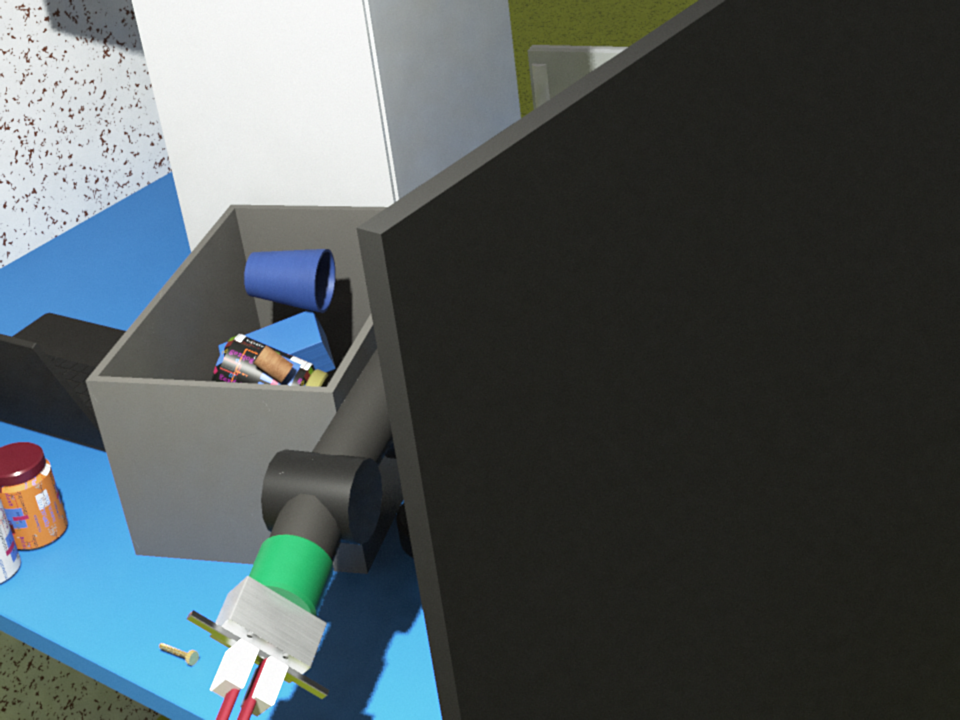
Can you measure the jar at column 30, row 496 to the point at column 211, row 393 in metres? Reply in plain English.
The vector from the jar at column 30, row 496 to the point at column 211, row 393 has a length of 0.28m.
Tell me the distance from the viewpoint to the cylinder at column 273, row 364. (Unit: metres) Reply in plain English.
Seen from the camera, the cylinder at column 273, row 364 lies at a depth of 1.67m.
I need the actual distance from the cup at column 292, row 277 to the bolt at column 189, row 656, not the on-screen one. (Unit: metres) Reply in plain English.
The cup at column 292, row 277 and the bolt at column 189, row 656 are 0.44m apart.
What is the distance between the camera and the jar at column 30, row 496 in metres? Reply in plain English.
The camera's distance to the jar at column 30, row 496 comes out to 1.71m.
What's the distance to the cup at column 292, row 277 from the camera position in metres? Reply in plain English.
The estimated depth of the cup at column 292, row 277 from the camera is 1.77m.
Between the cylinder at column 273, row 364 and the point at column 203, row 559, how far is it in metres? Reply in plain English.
From the point at column 203, row 559 to the cylinder at column 273, row 364 it is 0.22m.
